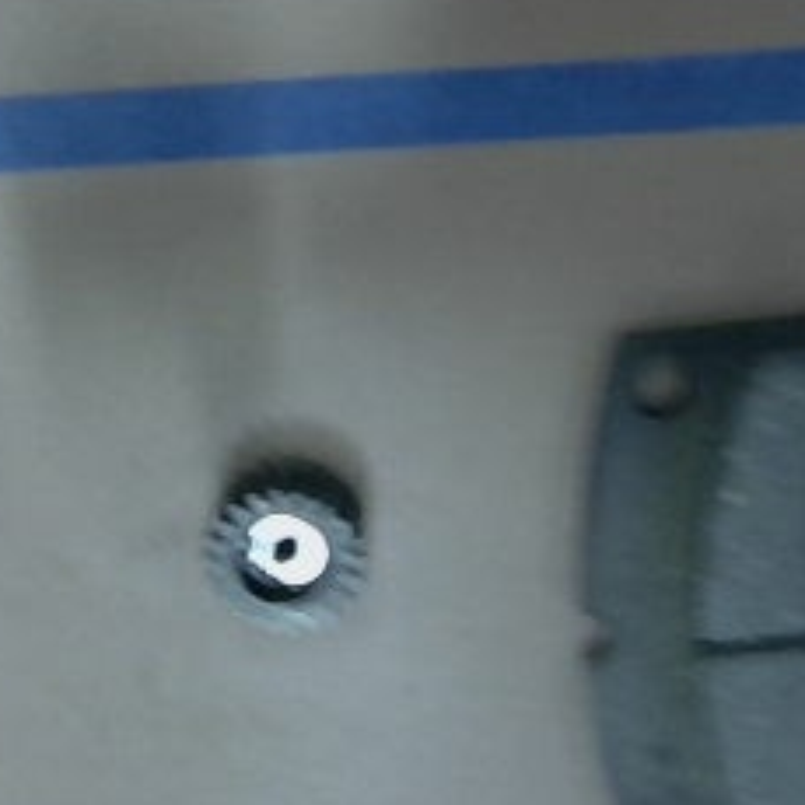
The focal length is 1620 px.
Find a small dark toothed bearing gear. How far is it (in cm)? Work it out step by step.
Location: (292, 526)
Edge pixels: (285, 463), (285, 628)
Apparent size = 628 - 463 = 165 px
Real size ≈ 2.5 cm
Depth = focal length · real size / apparent size = 1620 · 2.5 / 165 = 24.5 cm
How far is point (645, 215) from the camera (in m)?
0.229
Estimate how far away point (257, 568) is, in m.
0.240
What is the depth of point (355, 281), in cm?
23.1
